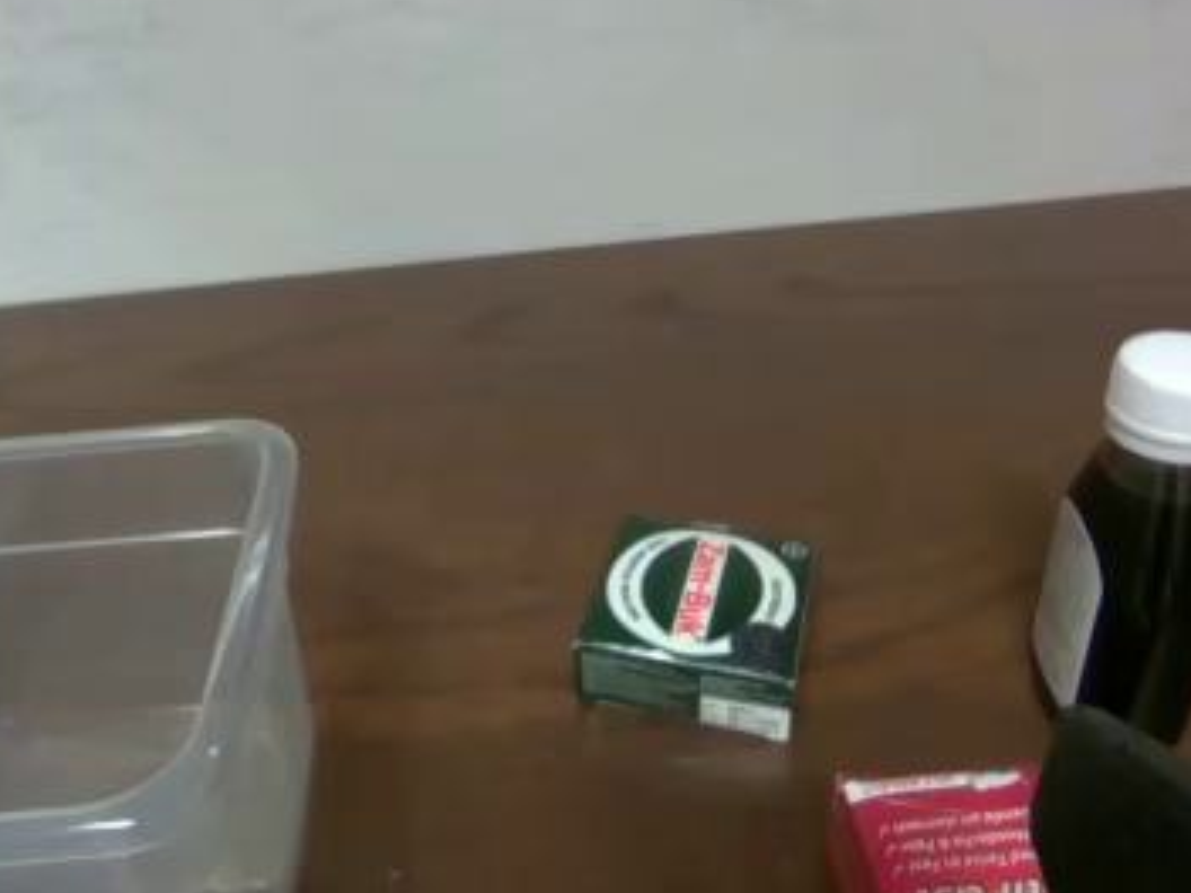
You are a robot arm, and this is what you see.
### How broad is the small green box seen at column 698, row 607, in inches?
2.3 inches

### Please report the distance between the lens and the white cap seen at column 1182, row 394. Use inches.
9.7 inches

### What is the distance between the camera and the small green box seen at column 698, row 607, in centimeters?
32.2 centimeters

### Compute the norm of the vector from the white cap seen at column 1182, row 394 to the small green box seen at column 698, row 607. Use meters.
0.137 meters

